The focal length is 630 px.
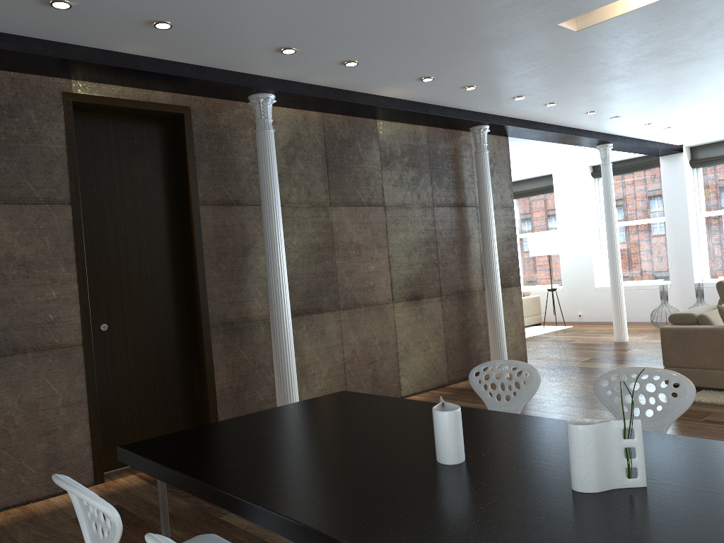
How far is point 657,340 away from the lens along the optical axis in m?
9.01

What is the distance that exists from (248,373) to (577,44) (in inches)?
149

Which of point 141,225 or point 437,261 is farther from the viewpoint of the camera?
point 437,261

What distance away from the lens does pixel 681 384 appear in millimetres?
2539

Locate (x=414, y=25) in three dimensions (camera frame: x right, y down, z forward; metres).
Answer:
(0.36, -1.68, 4.29)

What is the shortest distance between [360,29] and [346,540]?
3623 mm

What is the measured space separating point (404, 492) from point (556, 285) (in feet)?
38.9

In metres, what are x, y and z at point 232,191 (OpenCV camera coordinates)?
(-1.10, -0.68, 5.32)

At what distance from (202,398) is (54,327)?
1.32 metres

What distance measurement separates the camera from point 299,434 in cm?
247

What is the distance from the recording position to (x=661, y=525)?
139cm

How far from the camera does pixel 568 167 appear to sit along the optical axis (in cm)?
1219

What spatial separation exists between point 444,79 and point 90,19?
3000 millimetres

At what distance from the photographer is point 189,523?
3584mm

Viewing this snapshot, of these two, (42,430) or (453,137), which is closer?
(42,430)

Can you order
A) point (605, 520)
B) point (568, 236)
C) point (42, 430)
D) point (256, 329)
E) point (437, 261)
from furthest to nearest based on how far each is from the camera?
point (568, 236), point (437, 261), point (256, 329), point (42, 430), point (605, 520)

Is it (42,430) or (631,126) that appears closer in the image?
(42,430)

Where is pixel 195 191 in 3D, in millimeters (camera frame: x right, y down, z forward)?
(-1351, -651, 5089)

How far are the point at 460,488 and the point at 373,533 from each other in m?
0.35

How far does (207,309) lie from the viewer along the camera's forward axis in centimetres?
510

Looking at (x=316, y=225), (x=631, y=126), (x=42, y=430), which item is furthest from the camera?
(x=631, y=126)

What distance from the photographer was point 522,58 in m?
5.19

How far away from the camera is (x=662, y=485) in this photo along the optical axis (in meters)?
1.62
